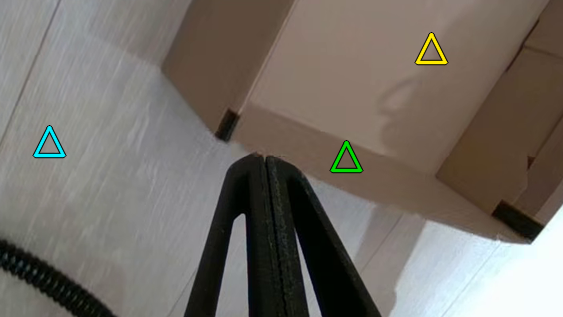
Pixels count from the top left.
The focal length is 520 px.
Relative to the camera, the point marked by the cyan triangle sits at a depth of thirty-six centimetres.
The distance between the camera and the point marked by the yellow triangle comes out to forty-eight centimetres.
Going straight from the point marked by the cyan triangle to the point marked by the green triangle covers twenty-three centimetres.
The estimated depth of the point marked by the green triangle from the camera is forty-four centimetres.
